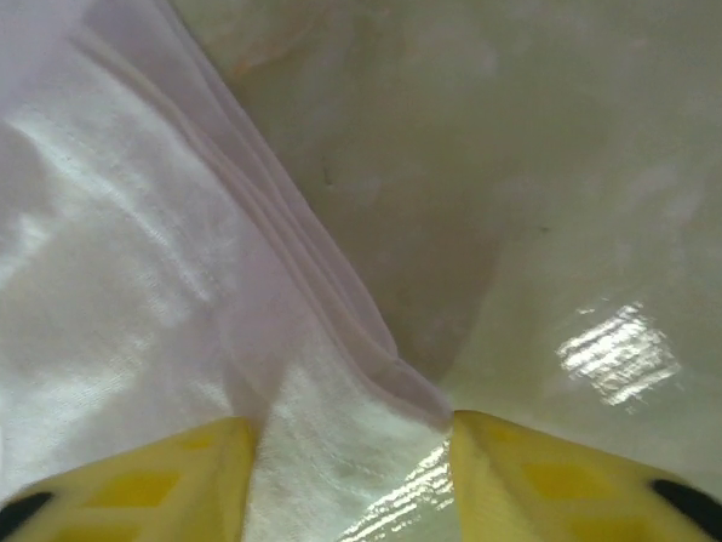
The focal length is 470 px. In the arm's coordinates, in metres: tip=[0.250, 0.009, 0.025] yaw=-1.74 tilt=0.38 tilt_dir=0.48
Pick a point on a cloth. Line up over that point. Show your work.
Cloth: at (150, 287)
Where the gripper would land: (359, 415)
Offset right in the image ≈ -0.048 m
Offset up in the image ≈ 0.027 m
Image right, in the arm's axes = (cos(yaw), sin(yaw)) = (cos(-1.74), sin(-1.74)) = (-0.168, -0.986)
Image up, in the arm's axes = (-sin(yaw), cos(yaw)) = (0.986, -0.168)
Move = offset right · image right + offset up · image up = -0.048 · (-0.168, -0.986) + 0.027 · (0.986, -0.168) = (0.035, 0.043) m
New position = tip + move = (0.250, 0.009) + (0.035, 0.043) = (0.285, 0.052) m
Length of the move = √(0.035² + 0.043²) = 0.055 m
Already lined up (within 0.02 m)? 0.055 ≥ 0.02, so no
